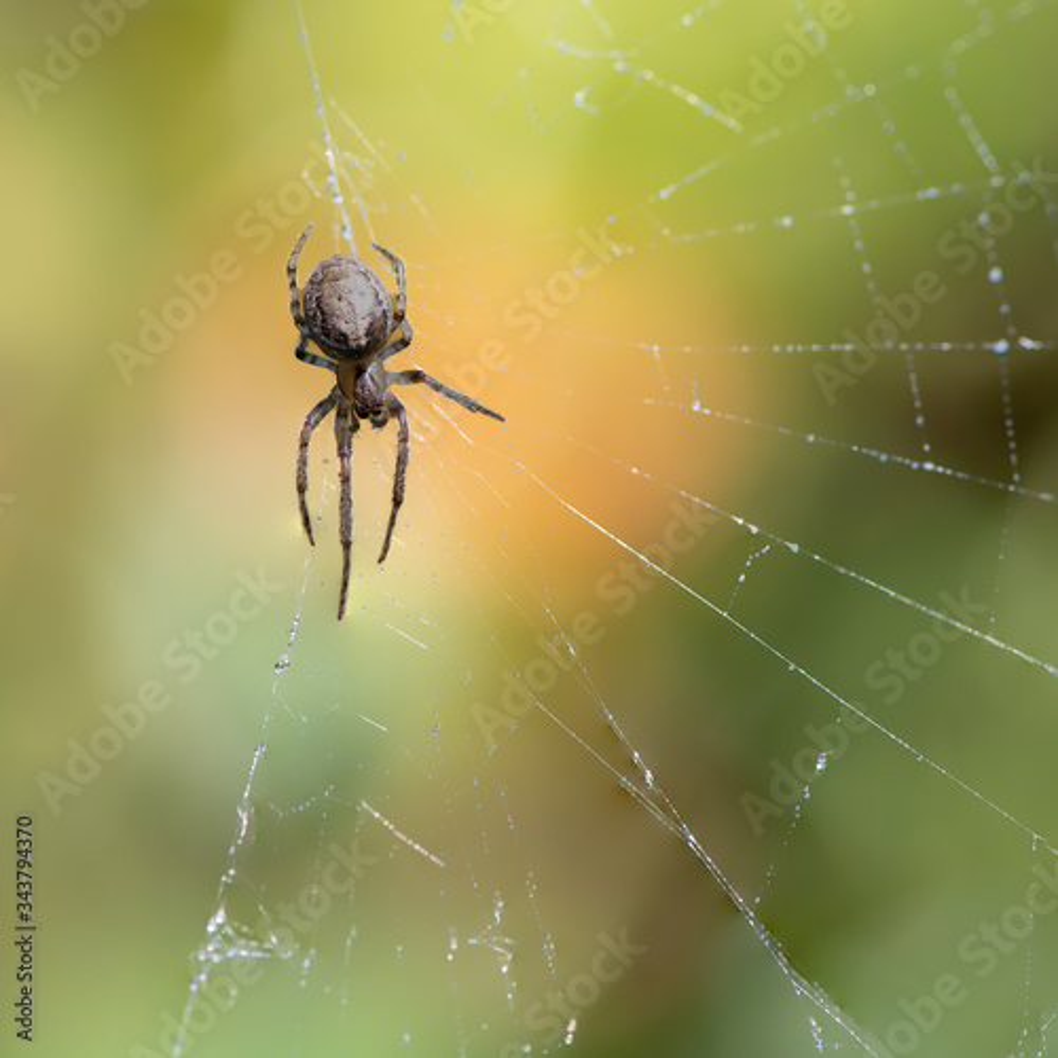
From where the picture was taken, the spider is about 3.7 in away.
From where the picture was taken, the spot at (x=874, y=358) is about 3.3 in away.
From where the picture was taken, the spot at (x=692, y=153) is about 3.3 in away.
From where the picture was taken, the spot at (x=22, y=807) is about 3.5 in away.
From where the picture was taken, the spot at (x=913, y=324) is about 3.3 in away.
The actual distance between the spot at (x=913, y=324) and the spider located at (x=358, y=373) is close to 1.4 in.
